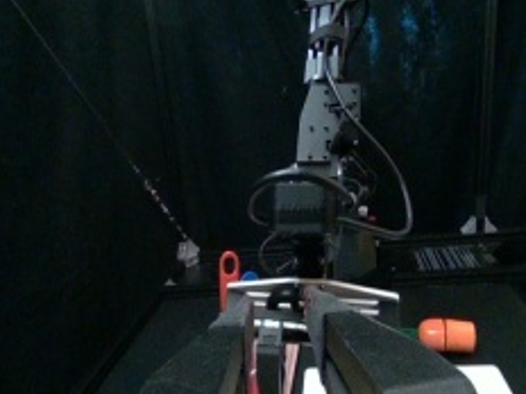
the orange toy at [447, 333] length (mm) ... 78
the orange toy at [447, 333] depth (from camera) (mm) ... 518
